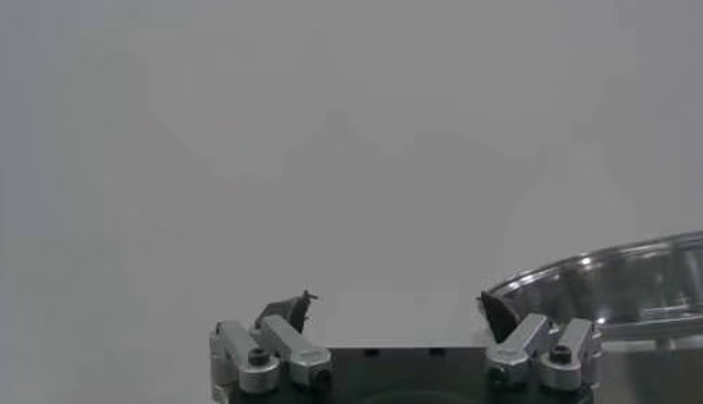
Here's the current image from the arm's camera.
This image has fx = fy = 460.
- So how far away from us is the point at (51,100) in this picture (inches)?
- roughly 25.2 inches
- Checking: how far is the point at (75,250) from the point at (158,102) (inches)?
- roughly 9.4 inches
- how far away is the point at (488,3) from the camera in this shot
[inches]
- roughly 25.2 inches
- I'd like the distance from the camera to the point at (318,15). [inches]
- roughly 25.1 inches
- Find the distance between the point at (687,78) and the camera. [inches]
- roughly 25.6 inches
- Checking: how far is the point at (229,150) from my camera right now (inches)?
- roughly 25.5 inches
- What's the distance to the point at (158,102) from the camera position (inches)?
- roughly 25.3 inches
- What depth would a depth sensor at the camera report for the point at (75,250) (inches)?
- roughly 25.8 inches
